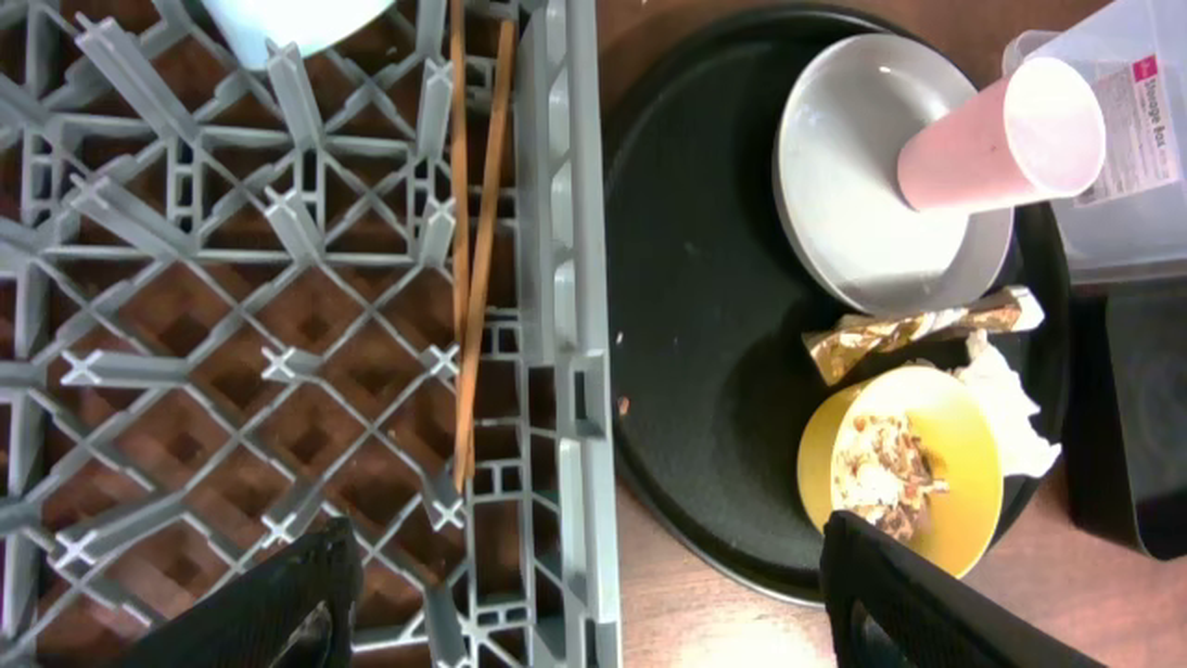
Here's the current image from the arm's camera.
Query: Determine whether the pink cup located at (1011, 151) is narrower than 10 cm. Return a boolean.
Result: true
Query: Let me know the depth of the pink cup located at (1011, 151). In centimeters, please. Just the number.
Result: 30.8
